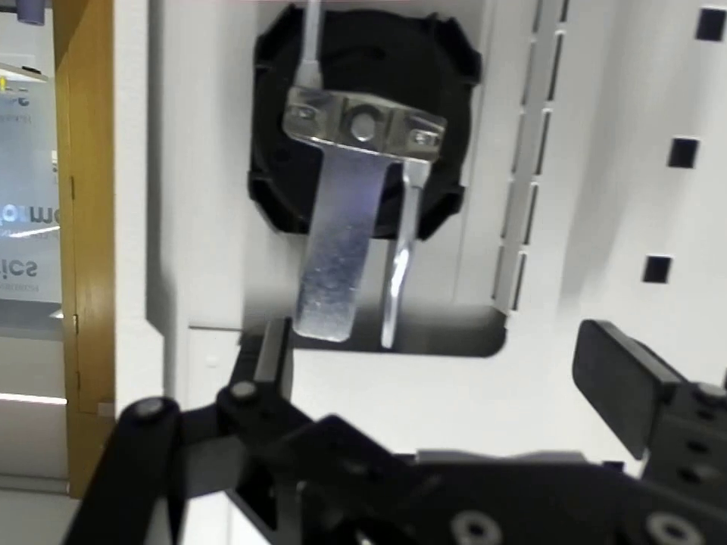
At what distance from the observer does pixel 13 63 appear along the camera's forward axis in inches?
90.55

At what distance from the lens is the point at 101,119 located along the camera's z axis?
7.472ft

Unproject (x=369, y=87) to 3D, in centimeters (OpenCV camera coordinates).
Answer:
(0.2, -5.7, 15.8)

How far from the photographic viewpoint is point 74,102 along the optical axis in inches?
89.65

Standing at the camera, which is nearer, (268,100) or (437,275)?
(268,100)

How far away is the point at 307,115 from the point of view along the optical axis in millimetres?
153

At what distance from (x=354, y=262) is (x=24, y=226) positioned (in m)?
2.830

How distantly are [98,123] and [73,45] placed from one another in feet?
1.182

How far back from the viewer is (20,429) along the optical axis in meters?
2.604

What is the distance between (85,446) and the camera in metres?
2.496

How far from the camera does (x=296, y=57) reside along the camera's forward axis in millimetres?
155

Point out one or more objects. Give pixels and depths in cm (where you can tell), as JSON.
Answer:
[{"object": "door", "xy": [716, 212]}, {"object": "black round housing", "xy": [277, 121]}, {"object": "flat metal plate", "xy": [337, 242], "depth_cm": 16.6}]

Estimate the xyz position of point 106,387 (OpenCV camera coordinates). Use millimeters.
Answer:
(-1247, 561, 2436)

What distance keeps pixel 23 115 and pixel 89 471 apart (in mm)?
1774

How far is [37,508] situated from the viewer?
253.4cm

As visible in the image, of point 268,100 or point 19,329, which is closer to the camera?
point 268,100

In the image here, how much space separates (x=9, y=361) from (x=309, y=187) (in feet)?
9.947

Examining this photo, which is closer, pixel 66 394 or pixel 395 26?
pixel 395 26
